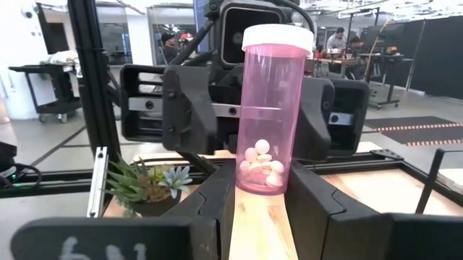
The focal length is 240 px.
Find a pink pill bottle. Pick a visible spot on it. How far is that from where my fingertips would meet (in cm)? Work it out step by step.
Where the fingertips would meet: pixel (257, 171), depth ≈ 10.9 cm
Pink pill bottle: pixel (277, 43), depth ≈ 8.4 cm
Forward = object depth − fingertip depth = 8.4 − 10.9 = -2.5 cm
Right of the fingertips ≈ 0.5 cm
Down from the fingertips ≈ -5.0 cm
Straight-line distance = √(forward² + right² + down²) = √((-2.5)² + 0.5² + (-5.0)²) = 5.6 cm
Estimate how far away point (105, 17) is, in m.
4.244
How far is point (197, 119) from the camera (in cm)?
12.3
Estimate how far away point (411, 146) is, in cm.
283.5
